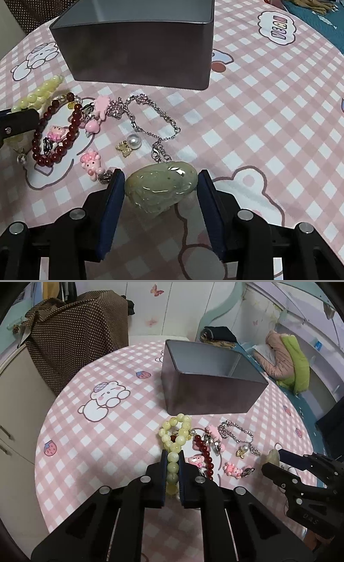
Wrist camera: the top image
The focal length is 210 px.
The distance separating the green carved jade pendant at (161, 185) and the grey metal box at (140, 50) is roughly 4.1 inches.
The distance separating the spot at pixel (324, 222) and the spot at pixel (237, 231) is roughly 3.9 inches.
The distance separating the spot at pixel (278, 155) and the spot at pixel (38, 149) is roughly 7.8 inches.
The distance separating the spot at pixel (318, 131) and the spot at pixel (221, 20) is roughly 7.4 inches.
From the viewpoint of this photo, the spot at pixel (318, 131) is 6.1 inches away.
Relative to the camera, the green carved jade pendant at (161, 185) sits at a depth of 4.7 inches.
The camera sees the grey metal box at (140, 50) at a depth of 6.1 inches.
